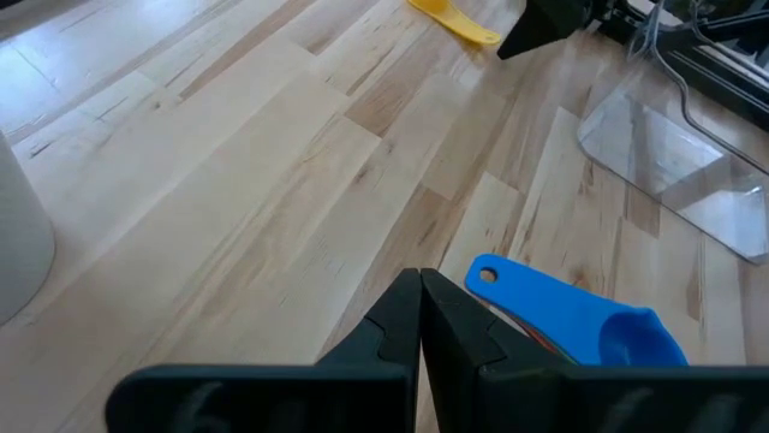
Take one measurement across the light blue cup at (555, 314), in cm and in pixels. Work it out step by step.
True size ≈ 13.6 cm
Edge pixels: (464, 283), (688, 361)
Size in the image = sqrt((688 - 464)^2 + (361 - 283)^2) = 237 px
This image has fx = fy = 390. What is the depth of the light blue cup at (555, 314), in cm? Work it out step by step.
Depth = focal length * true size / size in the image = 390 * 13.6 / 237 = 22.4 cm
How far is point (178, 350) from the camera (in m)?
0.21
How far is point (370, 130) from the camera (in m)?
0.33
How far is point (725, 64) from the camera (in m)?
0.53
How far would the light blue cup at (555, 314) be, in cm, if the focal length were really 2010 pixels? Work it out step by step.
Depth = focal length * true size / size in the image = 2010 * 13.6 / 237 = 115.3 cm
